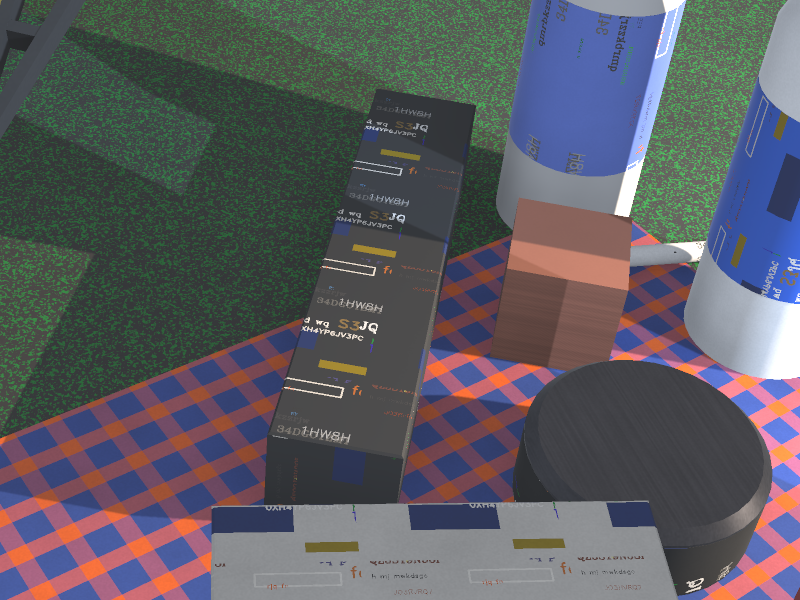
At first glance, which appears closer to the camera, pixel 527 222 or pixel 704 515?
pixel 704 515

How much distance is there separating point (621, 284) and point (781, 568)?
0.379ft

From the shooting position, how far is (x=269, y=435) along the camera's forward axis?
0.438 m

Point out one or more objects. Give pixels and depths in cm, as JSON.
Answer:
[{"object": "box", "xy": [372, 311], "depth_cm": 48.6}]

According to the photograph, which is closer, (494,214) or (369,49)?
(494,214)

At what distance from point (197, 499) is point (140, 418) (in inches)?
1.72

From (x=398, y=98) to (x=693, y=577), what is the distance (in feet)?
0.838

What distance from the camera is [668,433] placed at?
1.505 ft

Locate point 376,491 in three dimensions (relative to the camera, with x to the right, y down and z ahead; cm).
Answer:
(-0.8, 6.4, 44.7)

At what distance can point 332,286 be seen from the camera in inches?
19.47

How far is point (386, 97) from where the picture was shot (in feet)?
1.948

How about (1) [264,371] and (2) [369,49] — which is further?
(2) [369,49]

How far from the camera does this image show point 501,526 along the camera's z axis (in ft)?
1.244

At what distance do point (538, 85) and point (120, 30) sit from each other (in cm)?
25.1

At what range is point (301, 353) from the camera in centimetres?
46.6

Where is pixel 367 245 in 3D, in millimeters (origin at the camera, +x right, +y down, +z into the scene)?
(-12, -21, 515)

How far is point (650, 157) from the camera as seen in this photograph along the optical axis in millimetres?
649

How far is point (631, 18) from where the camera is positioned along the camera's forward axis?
0.512 meters
